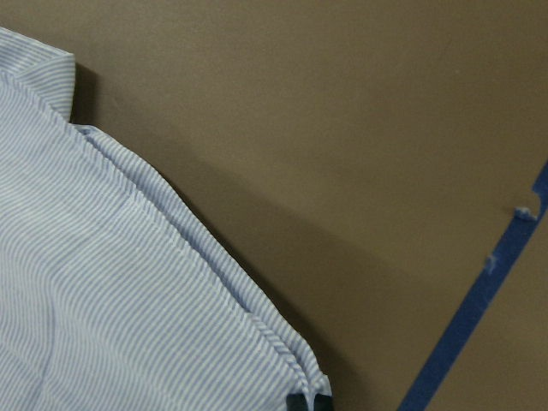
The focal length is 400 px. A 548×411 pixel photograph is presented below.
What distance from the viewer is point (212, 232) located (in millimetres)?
202

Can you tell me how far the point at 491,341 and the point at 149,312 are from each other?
0.15m

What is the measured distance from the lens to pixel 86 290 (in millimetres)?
177

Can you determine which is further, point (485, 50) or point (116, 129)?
point (116, 129)

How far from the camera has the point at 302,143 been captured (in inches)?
7.58

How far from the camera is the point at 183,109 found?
0.675 ft

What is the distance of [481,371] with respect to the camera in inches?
6.84

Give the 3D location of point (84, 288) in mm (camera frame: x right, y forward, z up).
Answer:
(-86, 178, -38)

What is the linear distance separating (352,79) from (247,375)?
0.456ft

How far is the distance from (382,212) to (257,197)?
0.06m

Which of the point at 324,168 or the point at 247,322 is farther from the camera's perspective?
the point at 324,168

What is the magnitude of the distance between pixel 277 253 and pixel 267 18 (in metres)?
0.12

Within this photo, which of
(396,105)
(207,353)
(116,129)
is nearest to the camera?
(207,353)

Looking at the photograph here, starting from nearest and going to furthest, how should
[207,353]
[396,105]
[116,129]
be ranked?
[207,353], [396,105], [116,129]

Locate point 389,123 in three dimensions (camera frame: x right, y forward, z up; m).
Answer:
(0.053, 0.184, 0.037)

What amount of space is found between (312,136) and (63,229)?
0.13 metres

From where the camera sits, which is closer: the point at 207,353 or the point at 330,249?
the point at 207,353

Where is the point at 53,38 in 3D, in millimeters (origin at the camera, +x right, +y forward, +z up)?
(-124, 222, 93)

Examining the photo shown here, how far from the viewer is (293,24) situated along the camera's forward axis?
0.638 feet

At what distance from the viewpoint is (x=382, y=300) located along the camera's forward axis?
7.23 inches

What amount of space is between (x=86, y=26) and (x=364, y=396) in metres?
0.24

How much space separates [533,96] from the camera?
0.17m

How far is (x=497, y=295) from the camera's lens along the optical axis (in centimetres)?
17.3
